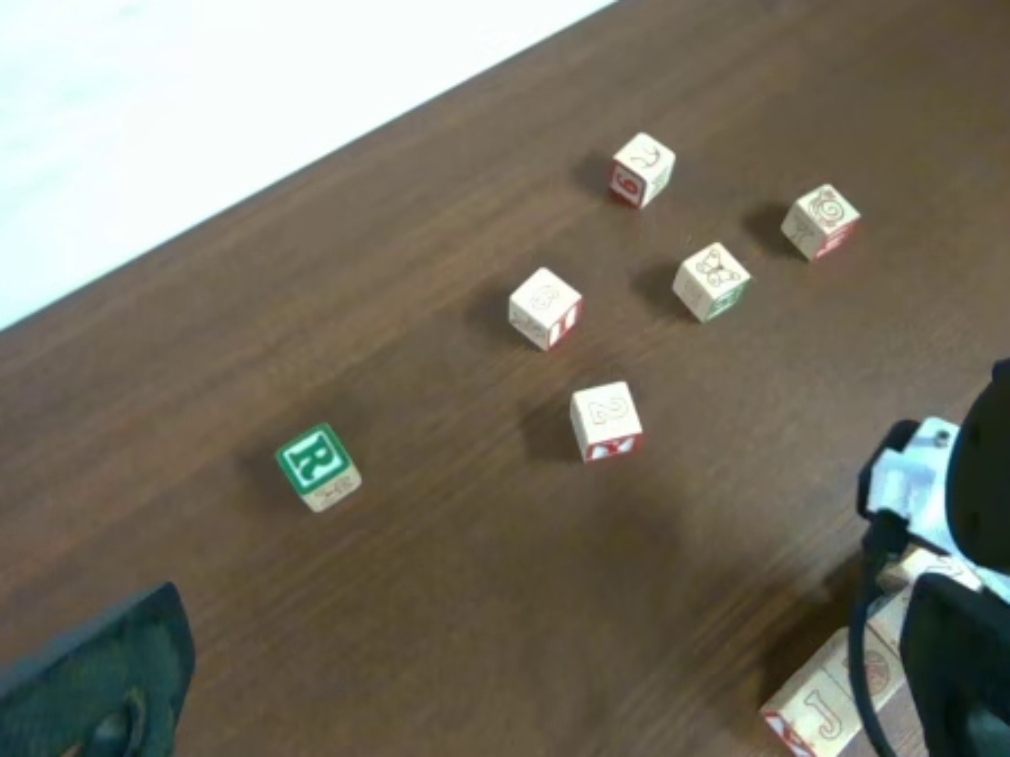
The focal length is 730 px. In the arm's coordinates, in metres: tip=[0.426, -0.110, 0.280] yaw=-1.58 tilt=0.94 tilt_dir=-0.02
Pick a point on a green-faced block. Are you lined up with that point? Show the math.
Green-faced block: pixel (317, 468)
Going straight down, the gripper lands at: (536, 710)
Offset right in the image ≈ -0.113 m
Offset up in the image ≈ 0.109 m
Image right, in the arm's axes = (cos(yaw), sin(yaw)) = (cos(-1.58), sin(-1.58)) = (-0.009, -1.000)
Image up, in the arm's axes = (-sin(yaw), cos(yaw)) = (1.000, -0.009)
Move = offset right × image right + offset up × image up = -0.113 × (-0.009, -1.000) + 0.109 × (1.000, -0.009) = (0.110, 0.112) m
New position = tip + move = (0.426, -0.110) + (0.110, 0.112) = (0.536, 0.002) m
Length of the move = √(0.110² + 0.112²) = 0.157 m
Lined up (within 0.02 m)? 0.157 ≥ 0.02, so no
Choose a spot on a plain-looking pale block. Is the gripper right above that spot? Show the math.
Plain-looking pale block: pixel (546, 302)
Going straight down, the gripper lands at: (536, 710)
Offset right in the image ≈ 0.002 m
Offset up in the image ≈ 0.211 m
Image right, in the arm's axes = (cos(yaw), sin(yaw)) = (cos(-1.58), sin(-1.58)) = (-0.009, -1.000)
Image up, in the arm's axes = (-sin(yaw), cos(yaw)) = (1.000, -0.009)
Move = offset right × image right + offset up × image up = 0.002 × (-0.009, -1.000) + 0.211 × (1.000, -0.009) = (0.211, -0.004) m
New position = tip + move = (0.426, -0.110) + (0.211, -0.004) = (0.637, -0.114) m
Length of the move = √(0.211² + (-0.004)²) = 0.211 m
Lined up (within 0.02 m)? 0.211 ≥ 0.02, so no
